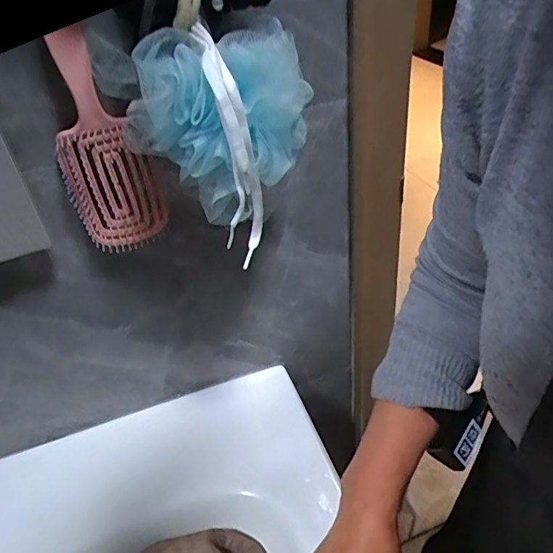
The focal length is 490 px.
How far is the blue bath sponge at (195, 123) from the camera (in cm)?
38.0
